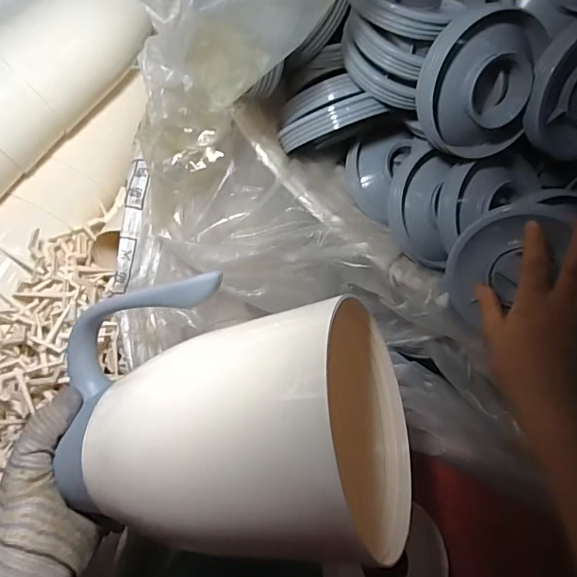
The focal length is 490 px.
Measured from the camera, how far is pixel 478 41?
42.0 centimetres

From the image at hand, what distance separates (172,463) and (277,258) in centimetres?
27.8

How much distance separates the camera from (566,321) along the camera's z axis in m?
0.41

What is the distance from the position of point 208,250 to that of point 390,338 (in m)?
0.22

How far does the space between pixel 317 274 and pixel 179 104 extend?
226mm

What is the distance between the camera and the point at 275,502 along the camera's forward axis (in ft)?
0.83

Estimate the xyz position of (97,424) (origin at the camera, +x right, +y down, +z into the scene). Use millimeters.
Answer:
(-122, 85, 330)

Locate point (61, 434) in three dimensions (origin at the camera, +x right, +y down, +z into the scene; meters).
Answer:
(-0.148, 0.094, 0.341)

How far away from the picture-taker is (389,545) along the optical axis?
29.5cm

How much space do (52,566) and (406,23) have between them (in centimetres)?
50.0

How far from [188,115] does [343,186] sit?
0.709ft

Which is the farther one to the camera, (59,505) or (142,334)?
(142,334)

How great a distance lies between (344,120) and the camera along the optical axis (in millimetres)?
505

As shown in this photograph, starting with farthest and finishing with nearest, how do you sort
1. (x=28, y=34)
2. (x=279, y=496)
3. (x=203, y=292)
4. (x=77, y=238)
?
1. (x=77, y=238)
2. (x=28, y=34)
3. (x=203, y=292)
4. (x=279, y=496)

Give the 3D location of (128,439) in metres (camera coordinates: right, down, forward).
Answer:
(-0.096, 0.090, 0.313)

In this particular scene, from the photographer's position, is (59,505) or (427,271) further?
(427,271)

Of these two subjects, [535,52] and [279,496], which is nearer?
[279,496]

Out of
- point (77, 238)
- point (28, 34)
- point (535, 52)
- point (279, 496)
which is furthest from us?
point (77, 238)

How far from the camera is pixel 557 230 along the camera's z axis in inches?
16.40

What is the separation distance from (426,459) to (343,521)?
254 mm

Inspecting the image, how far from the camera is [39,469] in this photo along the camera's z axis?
1.079 ft

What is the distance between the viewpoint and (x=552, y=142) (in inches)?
18.93

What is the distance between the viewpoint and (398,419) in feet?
1.16
